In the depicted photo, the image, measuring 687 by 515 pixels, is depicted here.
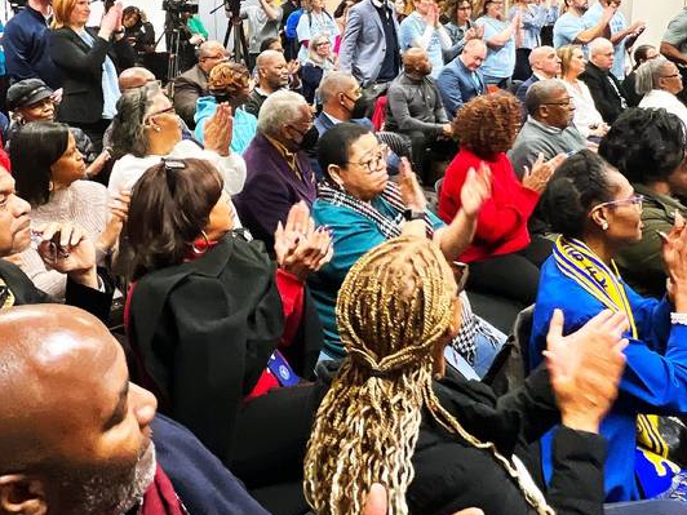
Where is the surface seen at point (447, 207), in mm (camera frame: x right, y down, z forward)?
(413, -199, 3598)

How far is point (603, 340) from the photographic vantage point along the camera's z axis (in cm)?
165

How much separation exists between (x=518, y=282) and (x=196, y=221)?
5.05 feet

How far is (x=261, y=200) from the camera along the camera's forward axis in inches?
140

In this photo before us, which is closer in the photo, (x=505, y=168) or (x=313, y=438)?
(x=313, y=438)

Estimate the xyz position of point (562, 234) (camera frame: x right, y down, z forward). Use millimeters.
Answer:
(557, -59, 2305)

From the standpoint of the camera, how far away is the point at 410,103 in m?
5.52

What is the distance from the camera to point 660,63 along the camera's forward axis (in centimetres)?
540

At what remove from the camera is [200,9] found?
518 inches

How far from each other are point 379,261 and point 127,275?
0.94m

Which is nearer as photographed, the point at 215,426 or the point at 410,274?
the point at 410,274

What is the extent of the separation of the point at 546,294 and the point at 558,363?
50 centimetres

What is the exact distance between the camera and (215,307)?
204 cm

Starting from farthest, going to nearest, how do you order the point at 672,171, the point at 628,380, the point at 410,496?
the point at 672,171, the point at 628,380, the point at 410,496

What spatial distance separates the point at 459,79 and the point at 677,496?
460 centimetres

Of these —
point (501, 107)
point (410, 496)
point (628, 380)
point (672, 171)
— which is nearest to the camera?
point (410, 496)

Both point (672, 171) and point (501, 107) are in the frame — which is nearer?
point (672, 171)

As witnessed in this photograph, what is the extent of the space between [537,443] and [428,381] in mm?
551

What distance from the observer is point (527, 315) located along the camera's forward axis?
2.42 metres

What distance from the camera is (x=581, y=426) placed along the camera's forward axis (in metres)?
1.60

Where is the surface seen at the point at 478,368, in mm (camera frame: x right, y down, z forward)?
(419, 345, 2808)

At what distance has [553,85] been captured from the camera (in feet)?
14.1

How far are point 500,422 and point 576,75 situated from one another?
15.3 feet
